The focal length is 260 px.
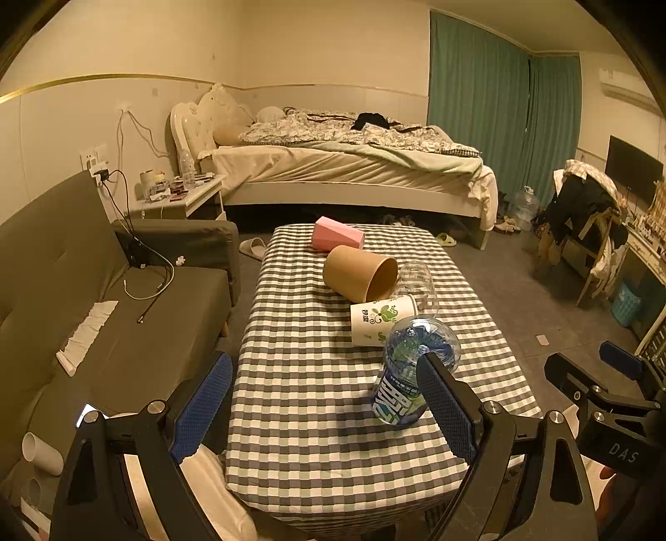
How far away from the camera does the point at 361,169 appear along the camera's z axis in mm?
1369

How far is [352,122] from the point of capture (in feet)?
5.835

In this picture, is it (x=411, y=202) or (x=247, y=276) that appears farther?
(x=411, y=202)

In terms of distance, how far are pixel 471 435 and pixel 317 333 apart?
0.955ft

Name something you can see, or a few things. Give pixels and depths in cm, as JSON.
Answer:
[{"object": "grey-and-white checked cloth", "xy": [312, 416], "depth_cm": 25.0}]

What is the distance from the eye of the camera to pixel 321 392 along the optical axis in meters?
0.275

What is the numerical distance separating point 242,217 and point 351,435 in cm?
178.8

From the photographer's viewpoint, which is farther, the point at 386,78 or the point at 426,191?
the point at 386,78

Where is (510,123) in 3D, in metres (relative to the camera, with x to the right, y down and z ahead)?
(2.468, -2.138, 2.193)

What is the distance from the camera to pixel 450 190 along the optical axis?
1.403 meters

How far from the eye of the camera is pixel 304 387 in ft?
0.921

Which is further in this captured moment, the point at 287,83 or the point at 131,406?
the point at 287,83

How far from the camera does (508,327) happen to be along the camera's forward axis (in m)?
1.029

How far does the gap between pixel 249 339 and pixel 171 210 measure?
909 millimetres

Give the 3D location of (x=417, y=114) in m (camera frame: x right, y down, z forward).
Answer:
(1.061, -1.950, 2.313)

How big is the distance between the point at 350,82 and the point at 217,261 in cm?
256.2

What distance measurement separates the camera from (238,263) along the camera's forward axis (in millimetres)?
899

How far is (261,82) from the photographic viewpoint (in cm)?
210.0
